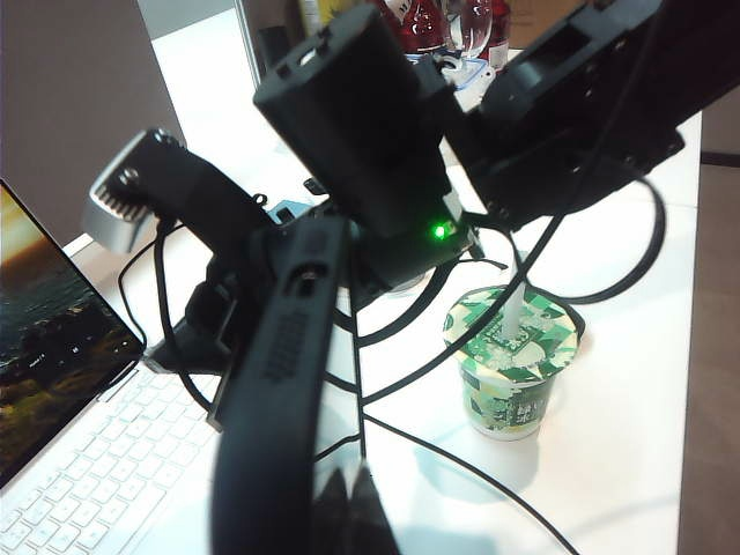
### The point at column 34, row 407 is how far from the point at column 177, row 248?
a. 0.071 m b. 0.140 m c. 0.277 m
c

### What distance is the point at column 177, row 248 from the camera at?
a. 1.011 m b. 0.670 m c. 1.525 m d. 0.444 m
b

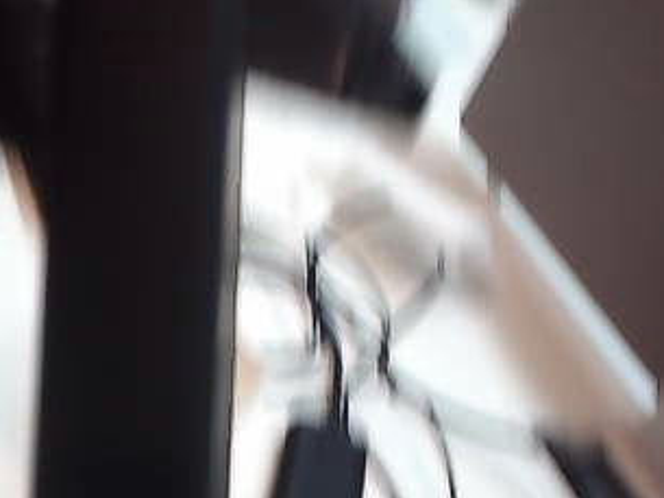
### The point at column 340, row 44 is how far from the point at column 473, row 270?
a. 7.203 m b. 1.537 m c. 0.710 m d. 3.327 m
c

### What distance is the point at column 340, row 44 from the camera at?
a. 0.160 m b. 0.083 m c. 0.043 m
a

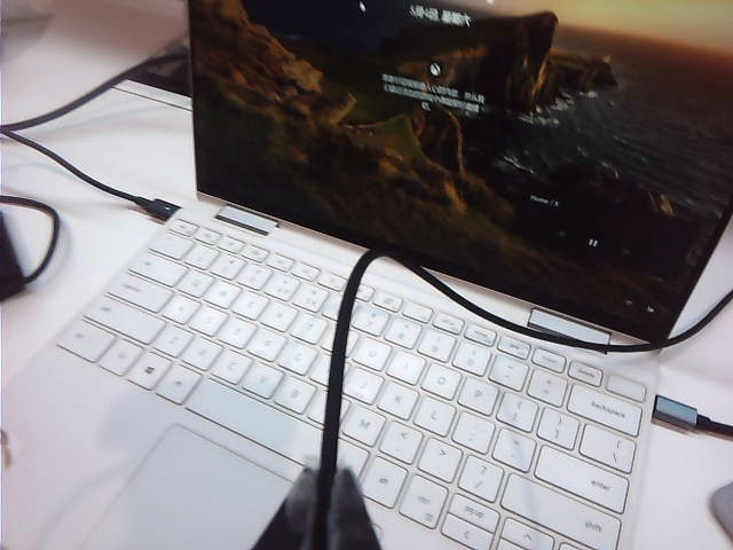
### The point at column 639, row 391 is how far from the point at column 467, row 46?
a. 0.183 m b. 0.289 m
a

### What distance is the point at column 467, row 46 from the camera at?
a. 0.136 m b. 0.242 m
b

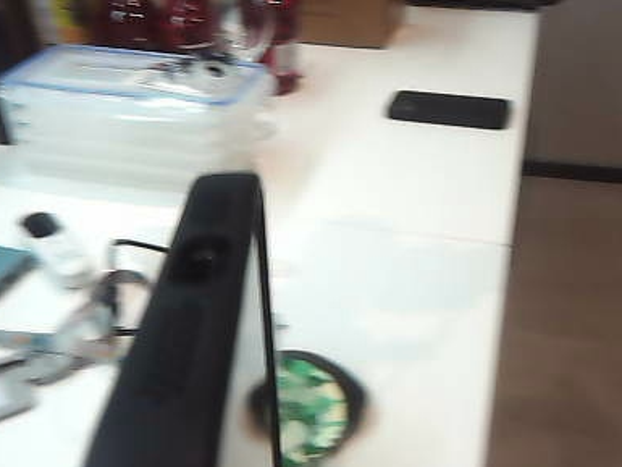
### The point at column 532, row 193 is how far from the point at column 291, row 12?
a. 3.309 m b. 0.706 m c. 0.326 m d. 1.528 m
d

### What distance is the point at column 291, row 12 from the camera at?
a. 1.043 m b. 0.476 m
a

